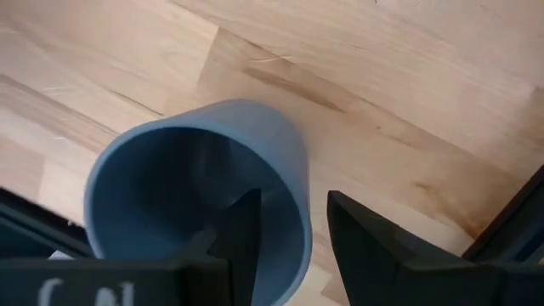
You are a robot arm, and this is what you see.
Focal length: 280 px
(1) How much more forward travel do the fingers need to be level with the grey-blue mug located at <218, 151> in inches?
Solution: 2.8in forward.
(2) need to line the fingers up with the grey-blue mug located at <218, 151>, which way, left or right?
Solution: Left for the grey-blue mug located at <218, 151>.
